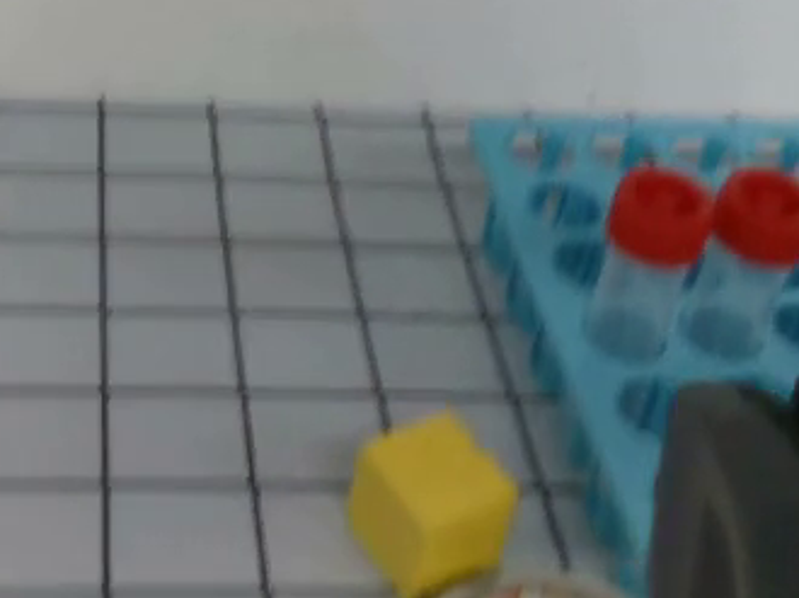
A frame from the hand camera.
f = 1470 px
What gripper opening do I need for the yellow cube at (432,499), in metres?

It measures about 0.052 metres.

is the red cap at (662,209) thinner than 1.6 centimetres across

No

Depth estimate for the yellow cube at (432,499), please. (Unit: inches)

Somewhere near 18.3 inches.

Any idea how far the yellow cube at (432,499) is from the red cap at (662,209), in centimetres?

About 11.9 centimetres, straight-line.

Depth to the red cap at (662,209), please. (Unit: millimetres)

About 477 millimetres.

